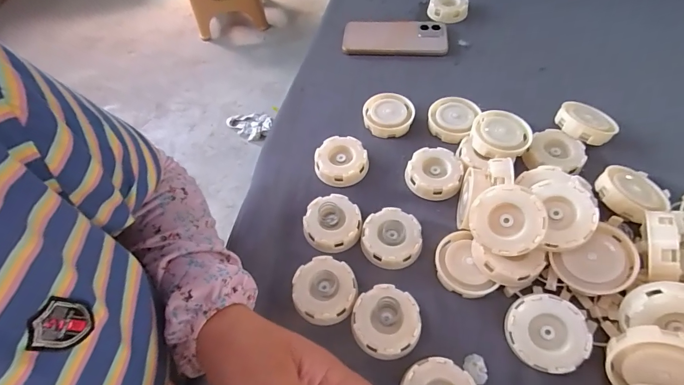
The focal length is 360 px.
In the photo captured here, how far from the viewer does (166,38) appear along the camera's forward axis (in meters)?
1.80

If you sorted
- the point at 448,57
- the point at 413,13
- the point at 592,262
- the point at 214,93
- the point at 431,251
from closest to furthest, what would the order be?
the point at 592,262
the point at 431,251
the point at 448,57
the point at 413,13
the point at 214,93

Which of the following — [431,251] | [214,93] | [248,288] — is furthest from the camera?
[214,93]

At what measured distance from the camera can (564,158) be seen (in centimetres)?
42.9

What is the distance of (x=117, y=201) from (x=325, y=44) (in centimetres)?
43.0

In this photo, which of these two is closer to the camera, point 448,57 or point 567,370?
point 567,370

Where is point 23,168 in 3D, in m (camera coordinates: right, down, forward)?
(-0.187, -0.014, 0.212)

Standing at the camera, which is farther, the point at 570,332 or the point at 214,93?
the point at 214,93

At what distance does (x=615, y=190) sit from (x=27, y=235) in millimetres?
499

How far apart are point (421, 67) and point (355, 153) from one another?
0.21 metres

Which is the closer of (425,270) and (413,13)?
(425,270)

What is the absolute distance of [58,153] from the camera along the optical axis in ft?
0.76

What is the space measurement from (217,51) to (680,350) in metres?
1.86

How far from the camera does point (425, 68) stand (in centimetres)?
55.9

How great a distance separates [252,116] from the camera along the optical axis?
143.7cm

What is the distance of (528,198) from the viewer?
12.79 inches

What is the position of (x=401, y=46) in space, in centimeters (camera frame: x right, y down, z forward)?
(9.6, -23.5, 58.0)

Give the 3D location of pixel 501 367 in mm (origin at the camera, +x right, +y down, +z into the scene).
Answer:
(147, 161, 332)

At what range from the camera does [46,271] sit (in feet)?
0.69

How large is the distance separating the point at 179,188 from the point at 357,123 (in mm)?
250

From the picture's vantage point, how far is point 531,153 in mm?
443

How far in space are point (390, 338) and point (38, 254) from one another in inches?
10.71

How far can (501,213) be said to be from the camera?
338mm
